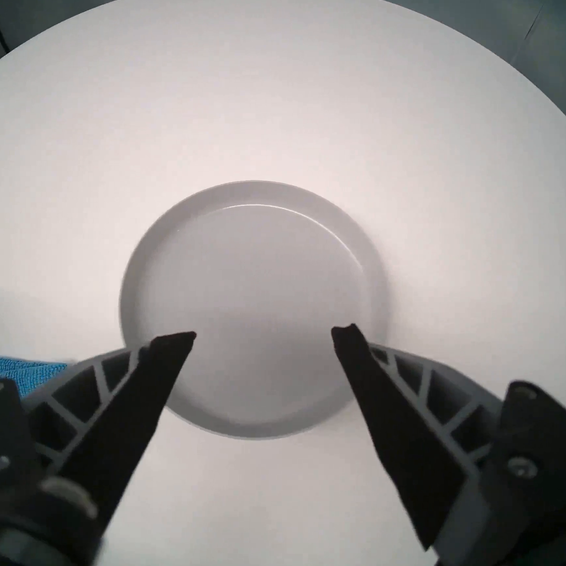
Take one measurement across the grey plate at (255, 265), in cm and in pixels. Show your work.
Physical span: about 18.6 cm
Edges: (188, 420), (315, 195)
Span in pixels = sqrt((315 - 188)^2 + (420 - 195)^2) = 258 px
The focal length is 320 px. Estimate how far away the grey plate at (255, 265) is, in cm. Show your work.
Depth = focal length * physical span / span in pixels = 320 * 18.6 / 258 = 23.1 cm
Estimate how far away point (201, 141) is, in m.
0.306
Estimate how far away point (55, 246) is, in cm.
24.8
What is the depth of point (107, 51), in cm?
38.2
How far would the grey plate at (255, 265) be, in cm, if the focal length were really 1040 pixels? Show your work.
Depth = focal length * physical span / span in pixels = 1040 * 18.6 / 258 = 75.0 cm
